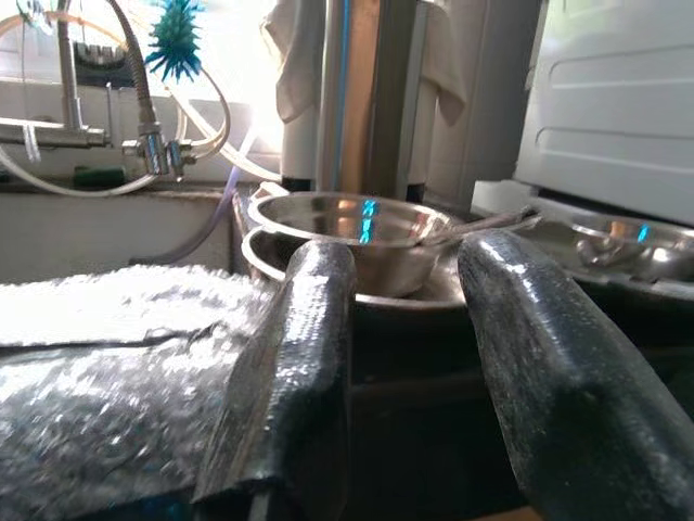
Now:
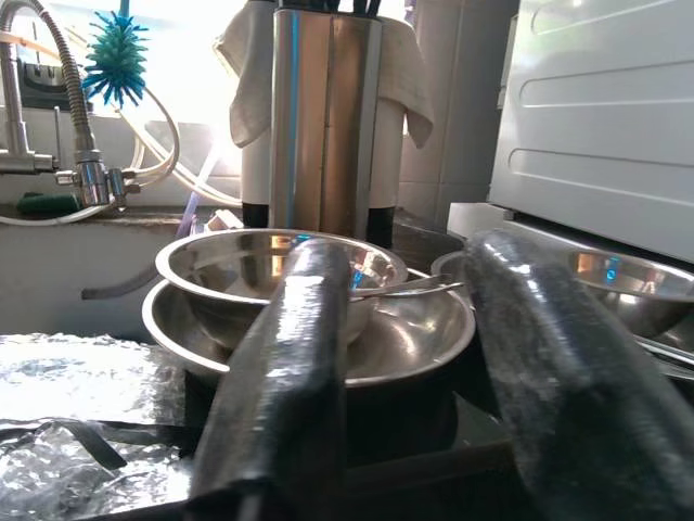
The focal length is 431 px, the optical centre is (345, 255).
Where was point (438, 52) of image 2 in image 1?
[465, 35]
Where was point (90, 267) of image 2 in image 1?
[137, 237]
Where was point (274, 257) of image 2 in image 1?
[341, 219]
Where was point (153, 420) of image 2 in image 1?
hidden
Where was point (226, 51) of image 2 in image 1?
[272, 30]
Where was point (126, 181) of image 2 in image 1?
[183, 153]
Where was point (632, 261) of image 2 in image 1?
[663, 228]
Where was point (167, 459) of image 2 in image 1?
hidden
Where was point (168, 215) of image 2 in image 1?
[210, 189]
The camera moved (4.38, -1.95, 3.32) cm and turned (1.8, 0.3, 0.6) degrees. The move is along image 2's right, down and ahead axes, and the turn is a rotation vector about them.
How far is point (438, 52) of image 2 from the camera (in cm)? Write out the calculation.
Match in image 1: (465, 35)
Lens distortion: small
Corrected for the turn = (465, 35) rotated by (-1.8, -0.3, -0.6) degrees = (459, 51)
Disparity in x = 459 - 438 = 21 px
Pixels from centre = 459 - 345 = 114 px
Depth = (focal length * move right - pixels from centre * move ahead) / disparity = (431 * 4.38 - 114 * 3.32) / 21 = (1887.78 - 378.48) / 21 = 1509.3 / 21 = 71.9 cm
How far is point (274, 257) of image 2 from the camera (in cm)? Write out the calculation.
Match in image 1: (341, 219)
Lens distortion: small
Corrected for the turn = (341, 219) rotated by (-1.8, -0.3, -0.6) degrees = (338, 233)
Disparity in x = 338 - 274 = 64 px
Pixels from centre = 338 - 345 = -7 px
Depth = (focal length * move right - pixels from centre * move ahead) / disparity = (431 * 4.38 - (-7) * 3.32) / 64 = (1887.78 - (-23.24)) / 64 = 1911.02 / 64 = 29.9 cm
